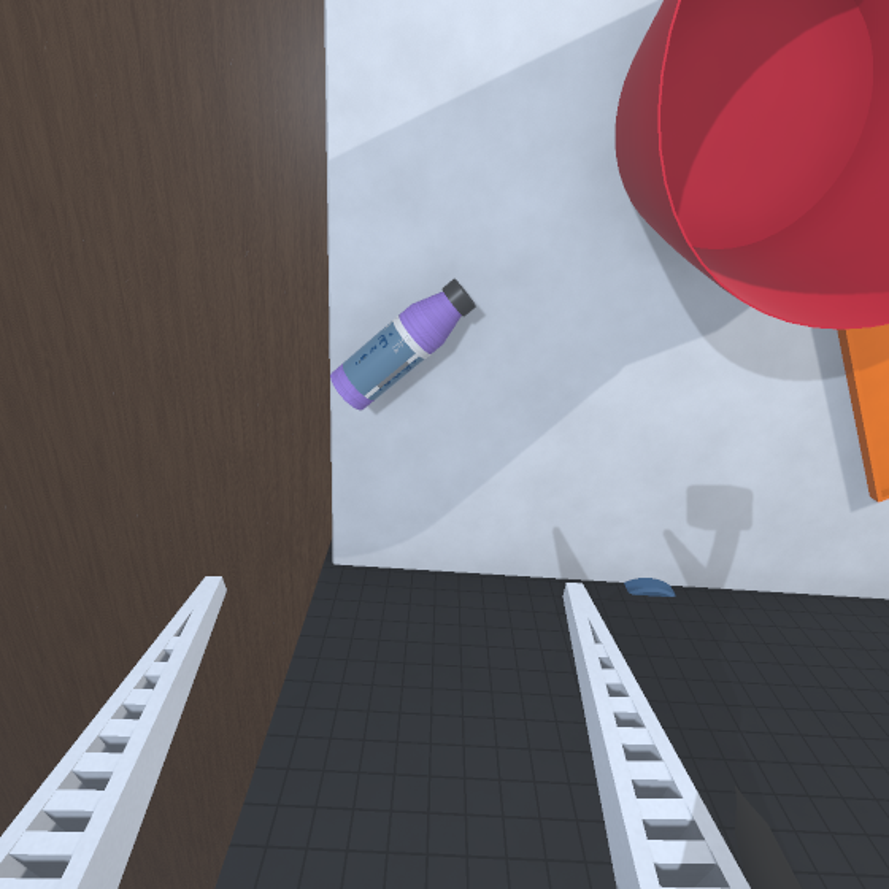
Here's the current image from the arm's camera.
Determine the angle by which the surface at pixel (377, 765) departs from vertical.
0 degrees
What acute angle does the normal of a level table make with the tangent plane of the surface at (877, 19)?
11 degrees
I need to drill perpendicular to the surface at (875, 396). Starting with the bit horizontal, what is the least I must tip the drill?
90 degrees
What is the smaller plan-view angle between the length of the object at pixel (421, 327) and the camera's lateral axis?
40 degrees
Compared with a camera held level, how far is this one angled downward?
65 degrees
